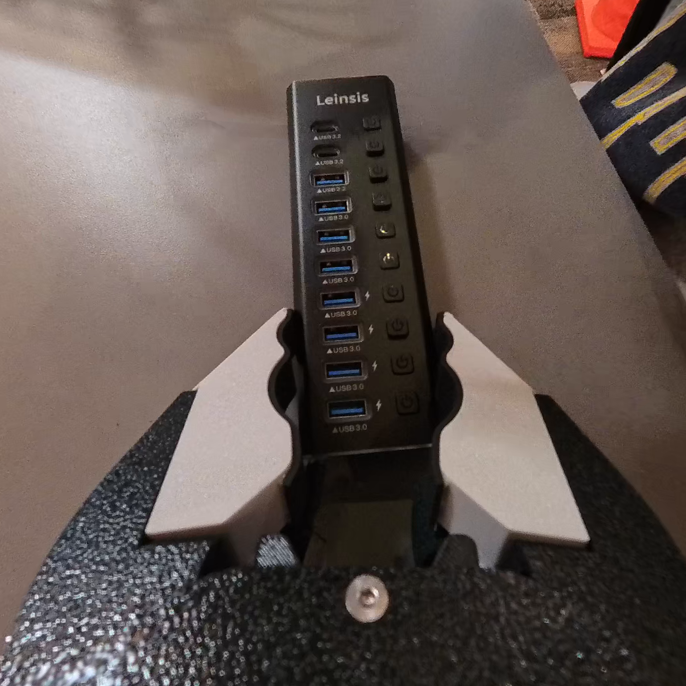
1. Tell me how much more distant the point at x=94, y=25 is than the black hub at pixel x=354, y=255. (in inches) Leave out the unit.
3.0
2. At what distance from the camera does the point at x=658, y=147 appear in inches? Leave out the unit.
6.3
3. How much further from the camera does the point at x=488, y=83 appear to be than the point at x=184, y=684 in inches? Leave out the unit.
6.3
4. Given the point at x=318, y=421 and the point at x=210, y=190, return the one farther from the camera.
point at x=210, y=190
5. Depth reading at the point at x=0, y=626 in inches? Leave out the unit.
4.8
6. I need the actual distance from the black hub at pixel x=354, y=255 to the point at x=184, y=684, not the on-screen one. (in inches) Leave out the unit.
4.8
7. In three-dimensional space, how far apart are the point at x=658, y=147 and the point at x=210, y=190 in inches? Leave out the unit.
8.3
